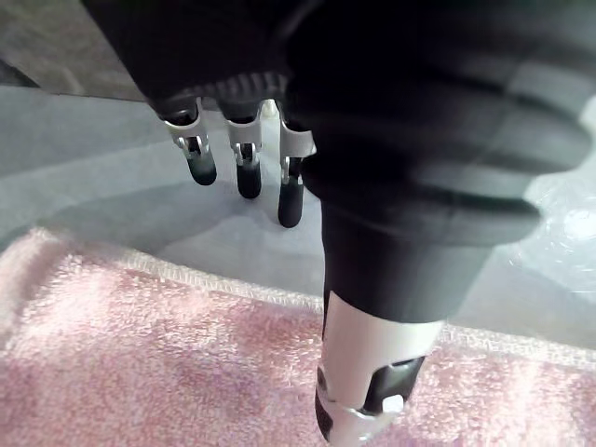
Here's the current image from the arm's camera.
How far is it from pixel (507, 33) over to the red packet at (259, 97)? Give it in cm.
No red packet in view, so I can't say.

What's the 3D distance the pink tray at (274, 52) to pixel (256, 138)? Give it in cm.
I'd need a view that shows the pink tray, and this one doesn't.

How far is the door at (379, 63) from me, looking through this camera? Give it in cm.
This photo doesn't show any door.

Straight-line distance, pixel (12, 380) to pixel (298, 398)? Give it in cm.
Approx. 14.6 centimeters.

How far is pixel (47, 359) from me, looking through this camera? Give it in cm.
Approx. 14.4 centimeters.

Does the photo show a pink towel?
Yes.

